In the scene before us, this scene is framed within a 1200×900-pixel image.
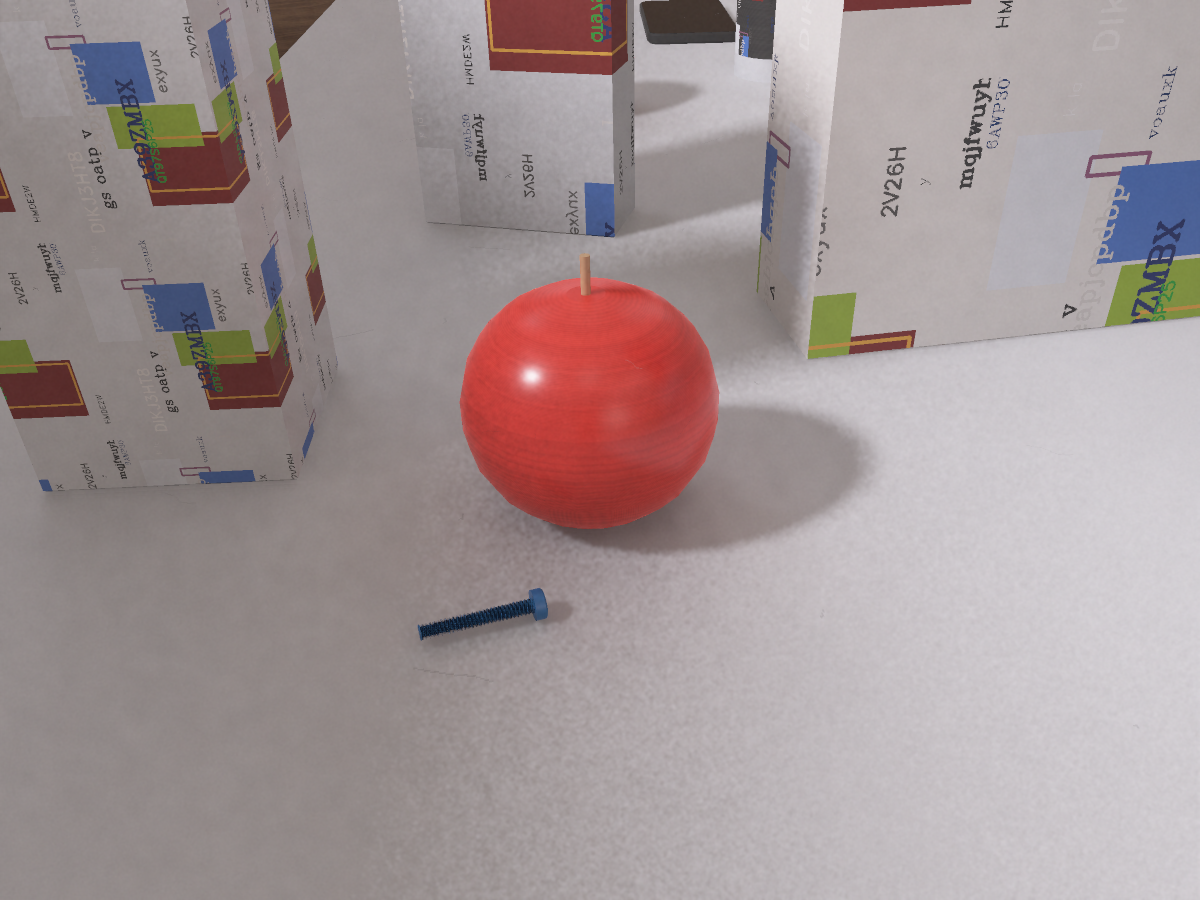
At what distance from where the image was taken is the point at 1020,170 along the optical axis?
32.2cm

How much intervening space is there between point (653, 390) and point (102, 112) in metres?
0.145

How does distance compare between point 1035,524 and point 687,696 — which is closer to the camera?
point 687,696

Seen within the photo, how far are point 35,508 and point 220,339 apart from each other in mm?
78

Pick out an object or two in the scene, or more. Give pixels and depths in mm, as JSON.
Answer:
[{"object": "phone", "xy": [686, 22], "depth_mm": 823}]

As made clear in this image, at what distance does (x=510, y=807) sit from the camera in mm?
197

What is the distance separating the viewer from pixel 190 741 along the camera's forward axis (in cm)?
21.2

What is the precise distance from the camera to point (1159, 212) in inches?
13.38

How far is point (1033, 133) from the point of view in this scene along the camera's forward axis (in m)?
0.316

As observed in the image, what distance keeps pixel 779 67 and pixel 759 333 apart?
0.301ft

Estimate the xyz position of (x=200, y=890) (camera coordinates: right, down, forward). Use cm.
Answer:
(-7.4, 8.1, 18.3)

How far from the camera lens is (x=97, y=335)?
264 mm

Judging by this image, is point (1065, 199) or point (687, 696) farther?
point (1065, 199)

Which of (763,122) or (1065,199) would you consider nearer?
(1065,199)

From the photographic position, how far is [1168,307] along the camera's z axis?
362 millimetres

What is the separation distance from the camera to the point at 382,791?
200 millimetres

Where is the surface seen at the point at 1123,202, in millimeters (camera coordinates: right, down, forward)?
(177, -84, 335)

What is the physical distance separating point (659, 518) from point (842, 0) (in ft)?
0.516
